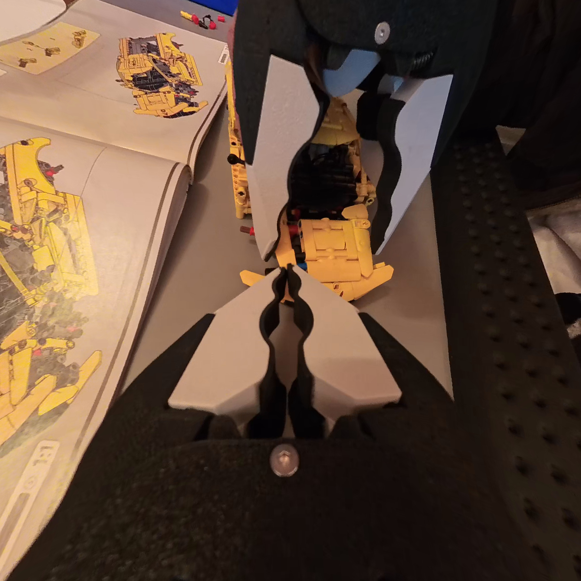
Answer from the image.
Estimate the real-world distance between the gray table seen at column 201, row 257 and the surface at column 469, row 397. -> approximately 23 cm
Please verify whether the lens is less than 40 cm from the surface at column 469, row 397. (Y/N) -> Y
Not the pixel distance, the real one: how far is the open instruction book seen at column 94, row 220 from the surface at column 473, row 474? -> approximately 21 cm
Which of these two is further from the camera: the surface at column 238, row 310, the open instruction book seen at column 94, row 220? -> the open instruction book seen at column 94, row 220
